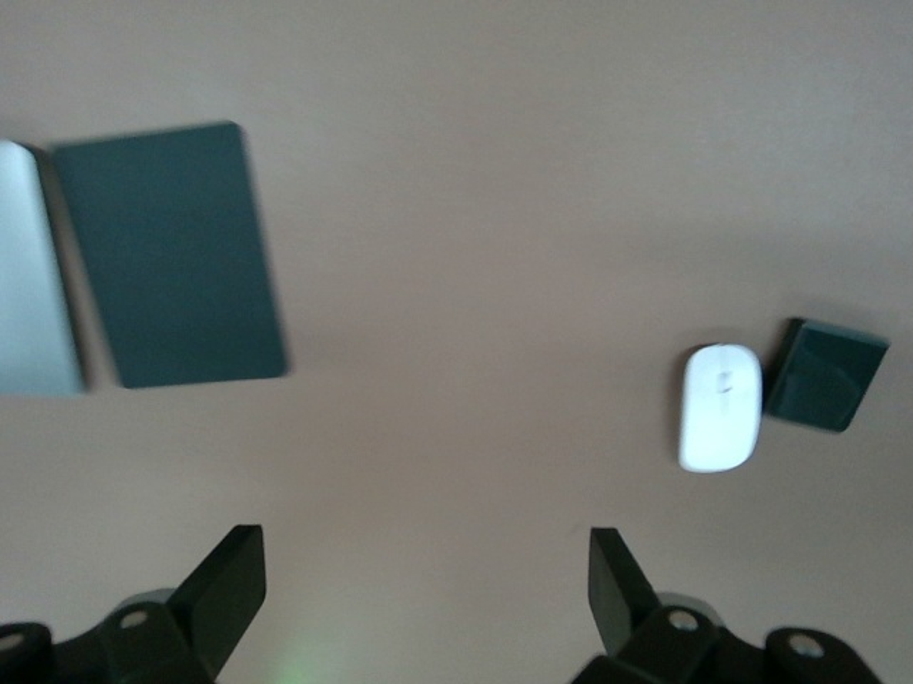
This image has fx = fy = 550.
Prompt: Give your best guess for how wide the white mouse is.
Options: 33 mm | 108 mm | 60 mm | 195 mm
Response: 60 mm

